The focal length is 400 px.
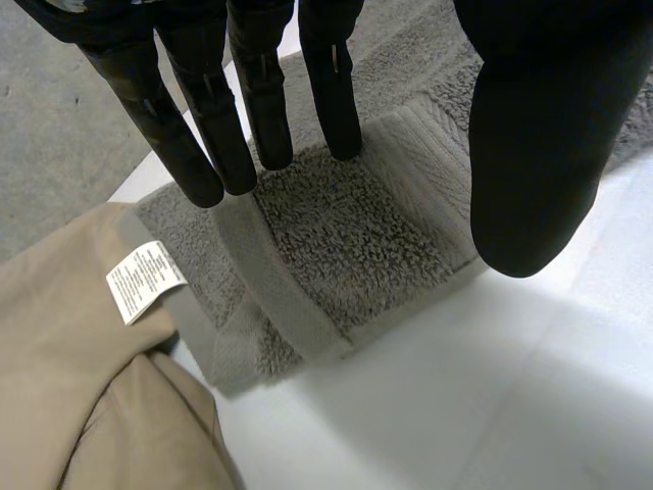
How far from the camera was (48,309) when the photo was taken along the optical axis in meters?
0.228

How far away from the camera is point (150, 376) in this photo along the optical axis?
0.602 feet

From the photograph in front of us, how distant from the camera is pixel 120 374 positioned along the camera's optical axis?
18.5 centimetres

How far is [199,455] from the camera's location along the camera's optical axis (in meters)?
0.150

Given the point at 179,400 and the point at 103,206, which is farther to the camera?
the point at 103,206

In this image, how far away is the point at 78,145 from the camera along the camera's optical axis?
0.490 m

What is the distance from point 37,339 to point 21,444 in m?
0.059

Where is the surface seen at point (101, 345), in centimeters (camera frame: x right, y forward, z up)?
(-11.4, 20.0, -4.9)

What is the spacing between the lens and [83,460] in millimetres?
159

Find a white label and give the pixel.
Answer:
(143, 279)

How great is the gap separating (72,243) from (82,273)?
0.033 meters

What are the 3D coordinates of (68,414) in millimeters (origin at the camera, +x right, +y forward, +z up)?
(-112, 172, -72)

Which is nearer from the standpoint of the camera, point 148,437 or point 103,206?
point 148,437

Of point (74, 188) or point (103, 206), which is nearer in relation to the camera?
point (103, 206)

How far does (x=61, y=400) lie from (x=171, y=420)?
57mm

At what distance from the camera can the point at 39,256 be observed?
0.256 m

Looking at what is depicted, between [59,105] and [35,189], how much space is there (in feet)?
0.342

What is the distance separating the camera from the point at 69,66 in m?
0.463
